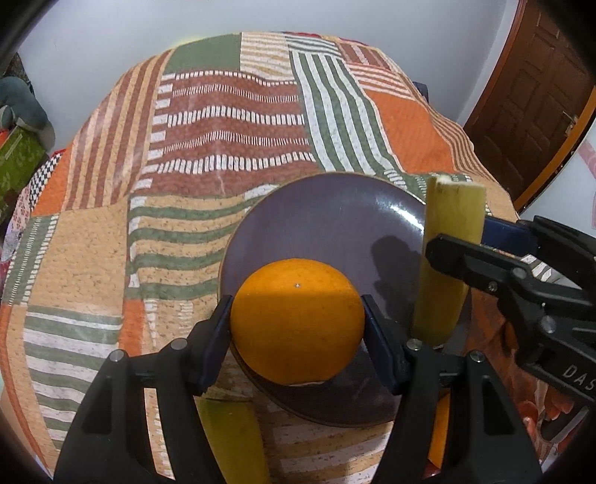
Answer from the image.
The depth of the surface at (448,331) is 11.7cm.
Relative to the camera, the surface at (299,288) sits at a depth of 9.2cm.
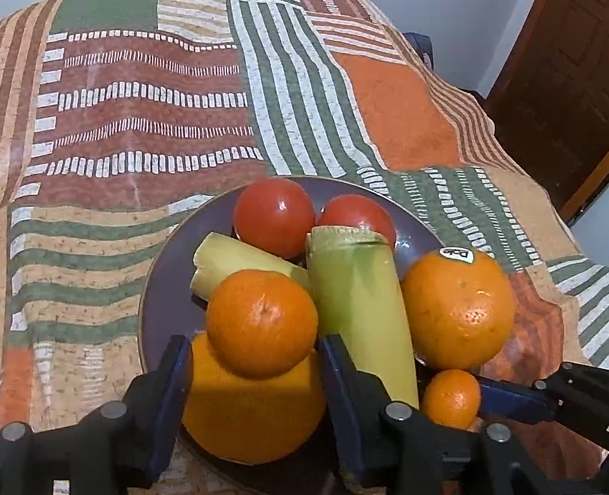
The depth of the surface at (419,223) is 22.8cm.
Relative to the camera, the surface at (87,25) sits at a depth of 23.5cm.
